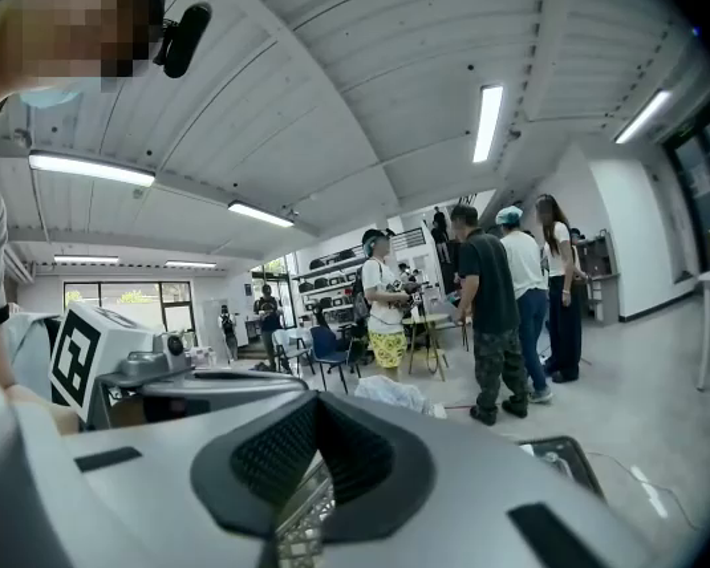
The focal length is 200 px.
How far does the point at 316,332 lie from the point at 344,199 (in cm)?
224.6

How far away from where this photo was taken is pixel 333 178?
267.9 centimetres

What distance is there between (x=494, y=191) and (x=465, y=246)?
11.441 ft

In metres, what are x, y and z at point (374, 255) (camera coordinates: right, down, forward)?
(0.166, -0.237, 1.673)

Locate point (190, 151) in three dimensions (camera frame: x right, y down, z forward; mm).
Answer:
(-1592, -1391, 1418)

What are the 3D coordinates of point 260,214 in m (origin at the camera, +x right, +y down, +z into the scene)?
(-1.262, -0.977, 2.485)

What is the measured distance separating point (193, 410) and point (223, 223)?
3.733 metres

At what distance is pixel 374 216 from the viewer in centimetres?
391.9

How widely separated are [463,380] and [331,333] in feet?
5.463

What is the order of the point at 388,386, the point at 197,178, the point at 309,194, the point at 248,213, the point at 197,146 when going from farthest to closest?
the point at 309,194 → the point at 248,213 → the point at 197,178 → the point at 197,146 → the point at 388,386

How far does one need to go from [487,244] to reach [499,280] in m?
0.231

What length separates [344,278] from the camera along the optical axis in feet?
12.494

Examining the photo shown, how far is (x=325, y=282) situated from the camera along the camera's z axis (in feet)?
13.056

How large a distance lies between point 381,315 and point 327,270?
8.458ft

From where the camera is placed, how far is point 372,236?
5.462ft

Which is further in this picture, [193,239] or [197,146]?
[193,239]

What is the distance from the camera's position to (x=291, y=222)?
9.900 feet

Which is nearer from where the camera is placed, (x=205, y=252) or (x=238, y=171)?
(x=238, y=171)

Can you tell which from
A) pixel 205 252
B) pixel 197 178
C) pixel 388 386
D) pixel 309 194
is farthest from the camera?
pixel 205 252

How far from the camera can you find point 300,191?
9.182 feet

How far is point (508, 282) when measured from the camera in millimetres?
1181

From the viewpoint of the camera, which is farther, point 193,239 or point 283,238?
point 283,238

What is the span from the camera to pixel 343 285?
3770 millimetres
